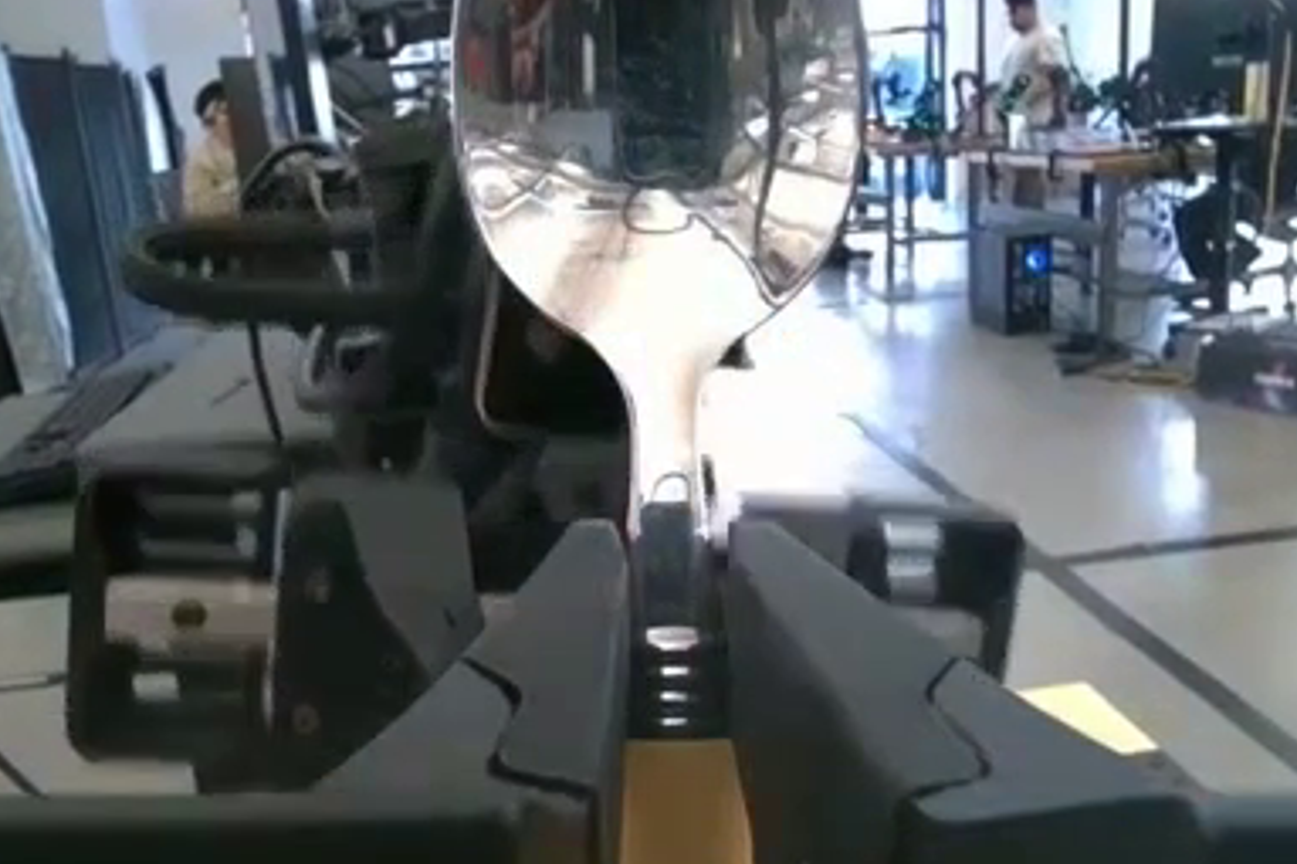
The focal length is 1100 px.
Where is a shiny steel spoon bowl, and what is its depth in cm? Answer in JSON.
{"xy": [655, 32], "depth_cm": 11.6}
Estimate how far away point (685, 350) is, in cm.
11.3
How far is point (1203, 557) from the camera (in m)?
2.757
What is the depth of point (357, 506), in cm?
18.9
